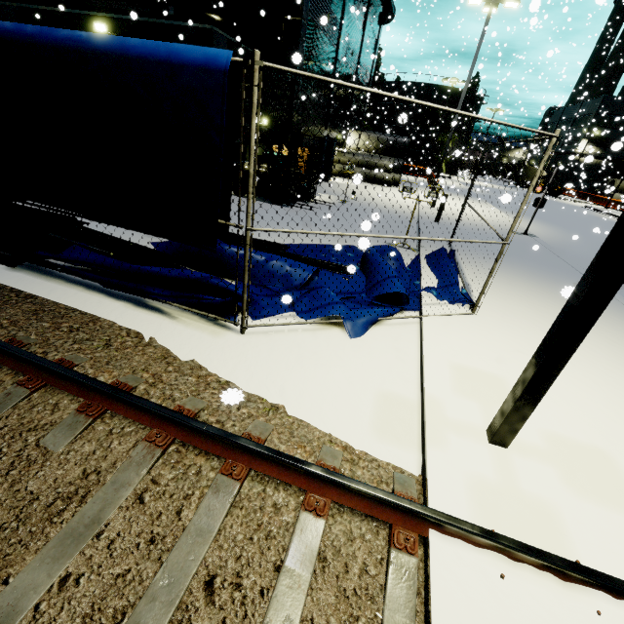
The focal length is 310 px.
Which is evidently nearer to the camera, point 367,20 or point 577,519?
point 577,519

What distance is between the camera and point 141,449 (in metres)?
2.62

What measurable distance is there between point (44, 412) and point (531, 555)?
4.10m

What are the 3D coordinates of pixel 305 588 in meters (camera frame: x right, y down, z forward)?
(-0.04, 1.82, 2.05)

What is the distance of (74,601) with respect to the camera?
1.83 m

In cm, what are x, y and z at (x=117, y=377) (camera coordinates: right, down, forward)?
(-204, 69, 328)

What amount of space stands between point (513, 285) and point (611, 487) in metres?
5.80

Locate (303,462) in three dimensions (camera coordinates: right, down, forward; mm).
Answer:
(-68, 1232, 2553)

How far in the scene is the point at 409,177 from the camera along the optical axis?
36.4m

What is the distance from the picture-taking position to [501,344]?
5055mm

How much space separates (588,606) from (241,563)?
7.78 feet

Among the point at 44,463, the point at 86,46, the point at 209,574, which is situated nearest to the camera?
the point at 209,574

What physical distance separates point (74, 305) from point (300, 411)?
144 inches

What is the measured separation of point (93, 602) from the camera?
1838 mm

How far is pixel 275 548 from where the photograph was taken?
2229 millimetres

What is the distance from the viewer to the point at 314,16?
17328mm

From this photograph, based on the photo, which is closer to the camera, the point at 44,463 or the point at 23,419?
the point at 44,463

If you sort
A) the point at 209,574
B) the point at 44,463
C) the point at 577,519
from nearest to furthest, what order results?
the point at 209,574 → the point at 44,463 → the point at 577,519

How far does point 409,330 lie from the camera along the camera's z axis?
5.34 m

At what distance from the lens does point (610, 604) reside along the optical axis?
2145 millimetres

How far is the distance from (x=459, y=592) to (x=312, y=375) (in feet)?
7.69

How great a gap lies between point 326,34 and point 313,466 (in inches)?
1000

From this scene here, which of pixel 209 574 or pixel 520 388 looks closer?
pixel 209 574
